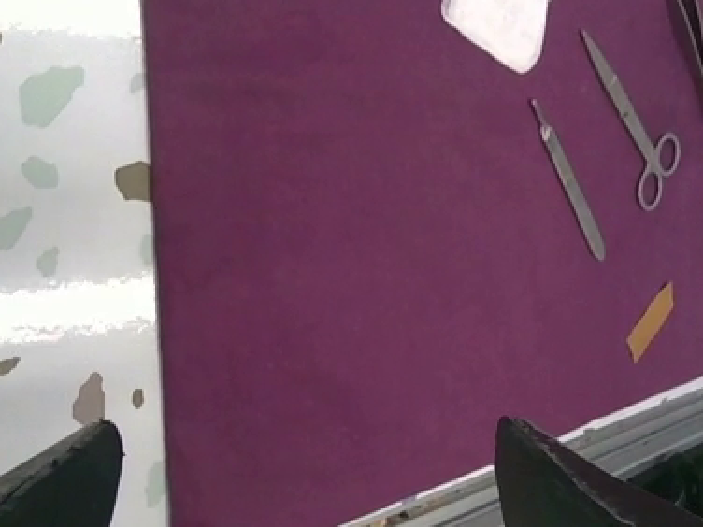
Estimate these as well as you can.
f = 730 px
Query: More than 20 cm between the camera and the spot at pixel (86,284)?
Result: Yes.
